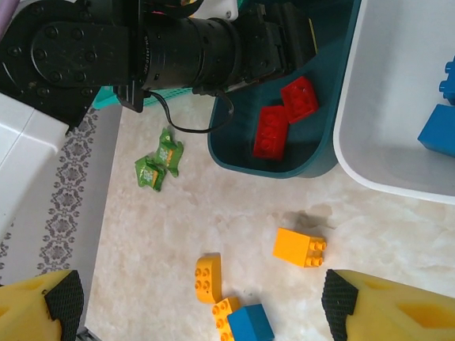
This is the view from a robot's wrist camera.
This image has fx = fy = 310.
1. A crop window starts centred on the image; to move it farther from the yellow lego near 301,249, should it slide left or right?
left
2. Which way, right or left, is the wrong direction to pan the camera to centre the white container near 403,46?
left
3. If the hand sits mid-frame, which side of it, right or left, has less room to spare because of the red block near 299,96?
right
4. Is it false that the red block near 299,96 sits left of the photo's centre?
yes
